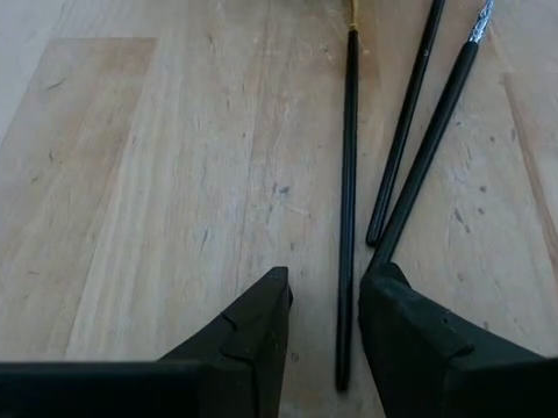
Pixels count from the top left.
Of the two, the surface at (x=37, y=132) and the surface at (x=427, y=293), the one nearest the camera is the surface at (x=427, y=293).
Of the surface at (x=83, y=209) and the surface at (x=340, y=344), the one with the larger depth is the surface at (x=83, y=209).
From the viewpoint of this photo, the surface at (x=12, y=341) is 4.3 in away.
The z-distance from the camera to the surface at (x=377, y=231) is 4.5 in.
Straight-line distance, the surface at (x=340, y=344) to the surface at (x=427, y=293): 1.2 in.
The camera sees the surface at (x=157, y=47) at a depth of 6.0 in.
